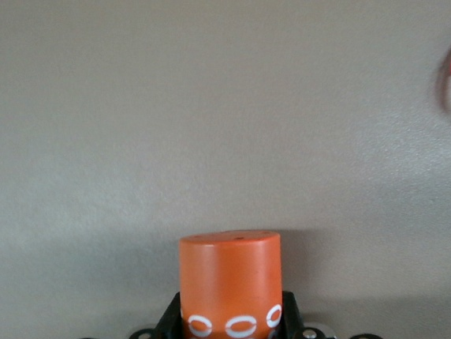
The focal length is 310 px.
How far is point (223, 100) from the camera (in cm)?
16.4
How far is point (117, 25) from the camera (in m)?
0.175
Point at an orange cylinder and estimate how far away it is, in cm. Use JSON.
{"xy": [230, 269], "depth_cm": 11.6}
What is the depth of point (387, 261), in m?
0.150
